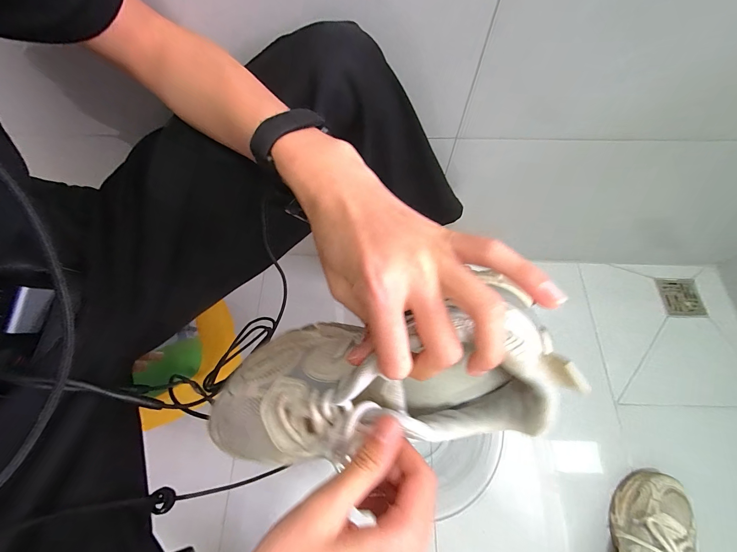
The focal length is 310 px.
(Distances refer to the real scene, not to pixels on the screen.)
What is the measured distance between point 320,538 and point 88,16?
0.370 metres

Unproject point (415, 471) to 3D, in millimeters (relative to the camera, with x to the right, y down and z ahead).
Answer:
(29, 122, 196)

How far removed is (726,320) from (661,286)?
16.1 centimetres

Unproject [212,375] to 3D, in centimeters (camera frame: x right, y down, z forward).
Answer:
(-25.0, 16.0, 50.5)

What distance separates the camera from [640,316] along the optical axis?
0.788 m

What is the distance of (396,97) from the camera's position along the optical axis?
34.8 centimetres

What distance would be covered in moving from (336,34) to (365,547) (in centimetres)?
39.8

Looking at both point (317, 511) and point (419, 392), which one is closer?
point (317, 511)

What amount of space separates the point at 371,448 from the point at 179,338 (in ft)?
1.490

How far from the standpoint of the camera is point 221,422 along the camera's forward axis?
0.861ft

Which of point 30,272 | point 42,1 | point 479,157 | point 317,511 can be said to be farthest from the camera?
point 479,157

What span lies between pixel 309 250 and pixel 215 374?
0.398 meters

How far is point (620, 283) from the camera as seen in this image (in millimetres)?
820

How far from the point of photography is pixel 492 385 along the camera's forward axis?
250mm

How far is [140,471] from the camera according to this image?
1.204 ft

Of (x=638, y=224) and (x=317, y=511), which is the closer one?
(x=317, y=511)

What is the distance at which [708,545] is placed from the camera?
61.5 cm

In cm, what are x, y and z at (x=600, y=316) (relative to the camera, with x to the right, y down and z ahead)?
(58.3, 10.2, 79.0)

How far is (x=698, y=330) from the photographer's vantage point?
77.5 cm

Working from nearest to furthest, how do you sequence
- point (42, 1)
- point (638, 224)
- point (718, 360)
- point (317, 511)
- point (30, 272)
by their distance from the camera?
point (317, 511), point (42, 1), point (30, 272), point (718, 360), point (638, 224)

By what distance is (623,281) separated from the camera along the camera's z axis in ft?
2.699

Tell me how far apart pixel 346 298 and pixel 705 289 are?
3.542 ft

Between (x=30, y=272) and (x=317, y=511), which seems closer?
(x=317, y=511)
